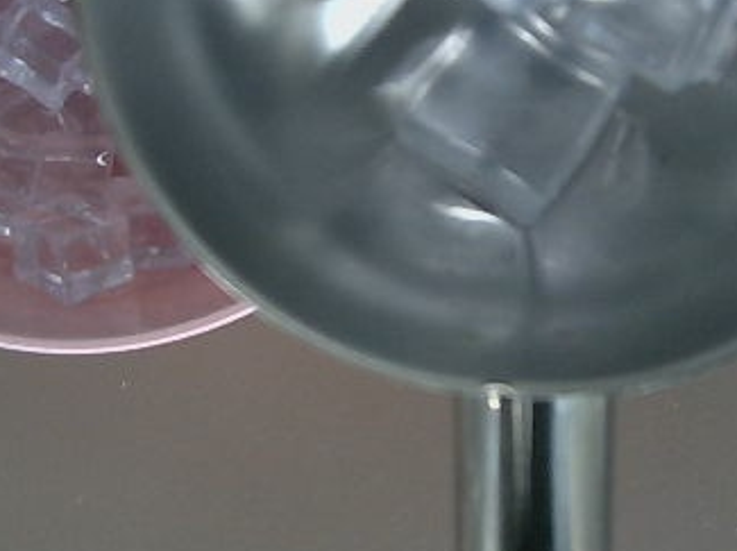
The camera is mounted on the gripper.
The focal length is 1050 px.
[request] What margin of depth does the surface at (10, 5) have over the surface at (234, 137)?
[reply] 17.6 centimeters
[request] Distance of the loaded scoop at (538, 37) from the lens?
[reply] 12.4 centimeters
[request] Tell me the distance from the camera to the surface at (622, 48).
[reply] 12.2 centimeters
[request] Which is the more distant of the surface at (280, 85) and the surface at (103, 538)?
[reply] the surface at (103, 538)
